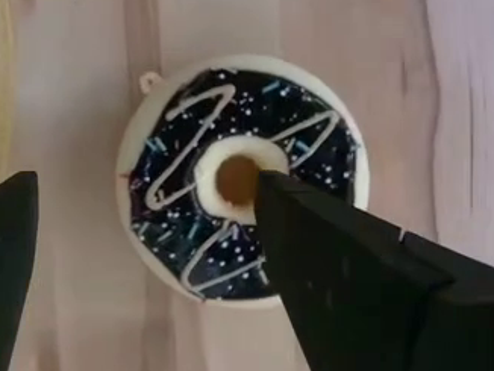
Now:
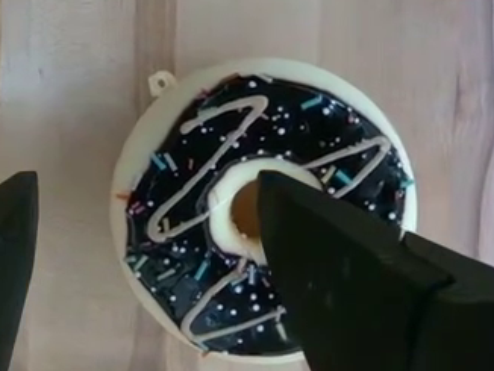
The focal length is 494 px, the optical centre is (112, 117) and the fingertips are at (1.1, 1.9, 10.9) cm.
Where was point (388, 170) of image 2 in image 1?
[339, 137]
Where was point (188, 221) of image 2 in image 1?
[179, 191]
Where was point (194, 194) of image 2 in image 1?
[182, 169]
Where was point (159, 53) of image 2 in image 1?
[147, 57]
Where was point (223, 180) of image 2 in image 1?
[205, 156]
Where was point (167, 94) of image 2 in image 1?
[155, 90]
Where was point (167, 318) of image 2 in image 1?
[168, 273]
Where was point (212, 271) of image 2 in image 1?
[202, 231]
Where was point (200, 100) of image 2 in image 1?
[181, 92]
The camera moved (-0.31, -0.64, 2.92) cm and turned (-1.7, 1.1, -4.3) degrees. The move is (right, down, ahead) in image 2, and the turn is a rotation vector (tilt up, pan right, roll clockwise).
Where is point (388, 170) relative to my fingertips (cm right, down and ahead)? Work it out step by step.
In image 1: (339, 137)
Lens distortion: small
Corrected for the turn = (339, 137) rotated by (1.7, -1.1, 4.3) degrees = (326, 139)
Shift in x = 326 - 388 = -62 px
Pixels from centre = 326 - 112 = 214 px
Depth = (focal length * move right - pixels from centre * move ahead) / shift = (494 * (-0.31) - 214 * 2.92) / (-62) = (-153.14 - 624.88) / (-62) = -778.02 / (-62) = 12.5 cm
Right of the camera = (x - centre x) * depth / focal length = (388 - 112) * 12.5 / 494 = 7.0 cm
Down from the camera = (y - centre y) * depth / focal length = (170 - 117) * 12.5 / 494 = 1.3 cm
Offset = (right, down, depth) - fingertips = (7.0, 1.3, 12.5) - (1.1, 1.9, 10.9) = (5.9, -0.6, 1.6) cm
Between the fingers? no
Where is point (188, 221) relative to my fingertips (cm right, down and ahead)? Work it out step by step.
In image 1: (179, 191)
Lens distortion: small
Corrected for the turn = (179, 191) rotated by (1.7, -1.1, 4.3) degrees = (164, 180)
Shift in y = 180 - 221 = -41 px
Pixels from centre = 180 - 117 = 63 px
Depth = (focal length * move down - pixels from centre * move ahead) / shift = (494 * (-0.64) - 63 * 2.92) / (-41) = (-316.16 - 183.96) / (-41) = -500.12 / (-41) = 12.2 cm
Right of the camera = (x - centre x) * depth / focal length = (188 - 112) * 12.2 / 494 = 1.9 cm
Down from the camera = (y - centre y) * depth / focal length = (221 - 117) * 12.2 / 494 = 2.6 cm
Offset = (right, down, depth) - fingertips = (1.9, 2.6, 12.2) - (1.1, 1.9, 10.9) = (0.8, 0.7, 1.3) cm
Between the fingers? maybe
